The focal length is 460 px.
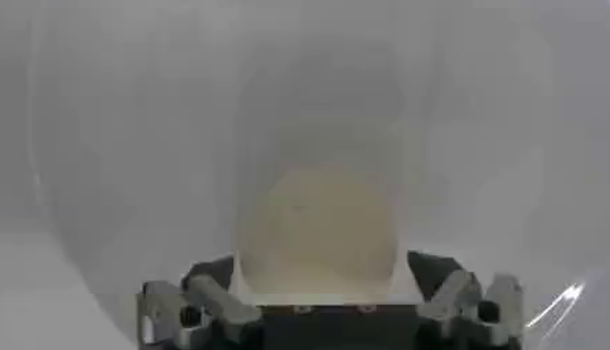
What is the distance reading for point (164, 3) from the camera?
0.214m

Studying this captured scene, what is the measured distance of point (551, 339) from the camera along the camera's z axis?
0.266m

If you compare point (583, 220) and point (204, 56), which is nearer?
point (204, 56)

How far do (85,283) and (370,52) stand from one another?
178mm

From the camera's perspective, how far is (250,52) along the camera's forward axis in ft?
0.740

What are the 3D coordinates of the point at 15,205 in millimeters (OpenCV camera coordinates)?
(-143, 15, 223)

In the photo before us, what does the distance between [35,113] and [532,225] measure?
0.841 feet

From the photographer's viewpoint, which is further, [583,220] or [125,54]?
[583,220]

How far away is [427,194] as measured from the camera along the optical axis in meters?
0.246

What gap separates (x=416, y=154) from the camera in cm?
24.3

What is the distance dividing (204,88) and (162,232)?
74mm

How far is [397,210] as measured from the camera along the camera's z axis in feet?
0.806

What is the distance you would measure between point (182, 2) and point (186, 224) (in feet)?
0.357

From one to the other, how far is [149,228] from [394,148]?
0.432 ft

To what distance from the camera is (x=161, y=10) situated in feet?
0.703

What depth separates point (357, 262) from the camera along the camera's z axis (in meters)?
0.219

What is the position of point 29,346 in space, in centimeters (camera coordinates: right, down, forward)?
(-13.9, 8.7, 23.1)

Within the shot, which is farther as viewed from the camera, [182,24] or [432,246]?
[432,246]

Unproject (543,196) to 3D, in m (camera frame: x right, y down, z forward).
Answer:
(0.131, 0.012, 0.249)

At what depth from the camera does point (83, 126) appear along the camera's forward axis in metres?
0.207

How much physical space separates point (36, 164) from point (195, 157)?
0.070m
